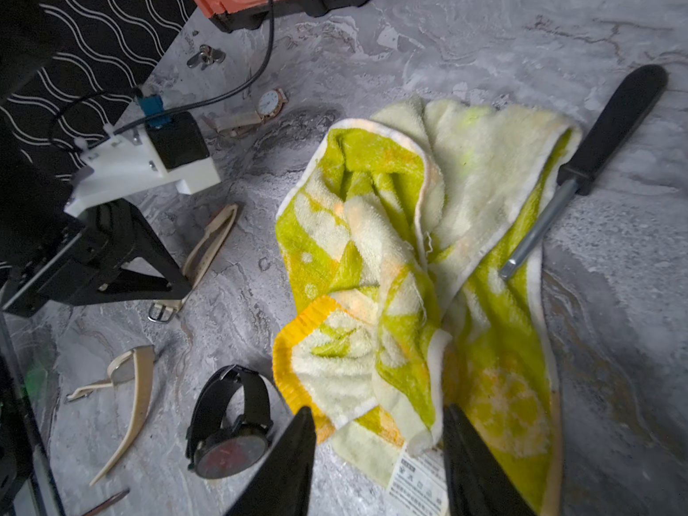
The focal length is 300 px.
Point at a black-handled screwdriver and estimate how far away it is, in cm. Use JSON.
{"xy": [611, 133], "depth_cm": 16.7}
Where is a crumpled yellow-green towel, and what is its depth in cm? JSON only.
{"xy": [405, 253], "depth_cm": 16.6}
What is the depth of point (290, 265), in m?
0.231
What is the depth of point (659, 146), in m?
0.168
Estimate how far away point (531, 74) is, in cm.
21.8
